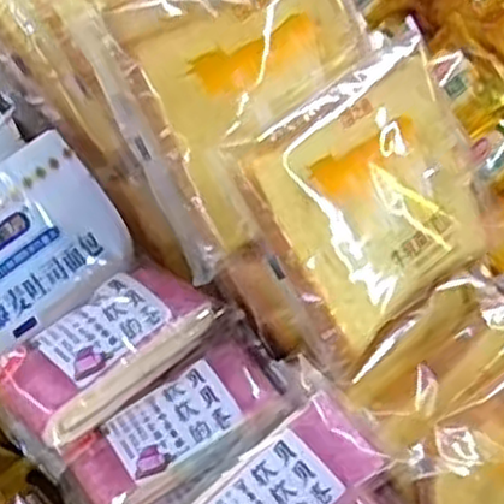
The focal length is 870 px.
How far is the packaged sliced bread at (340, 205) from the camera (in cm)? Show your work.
Opposite edges: (415, 32), (338, 377)
Actual size ≈ 19.4 cm
Size in pixels = √((415 − 338)² + (377 − 32)²) = 353 px
Distance = focal length × actual size / size in pixels = 870 × 19.4 / 353 = 47.8 cm
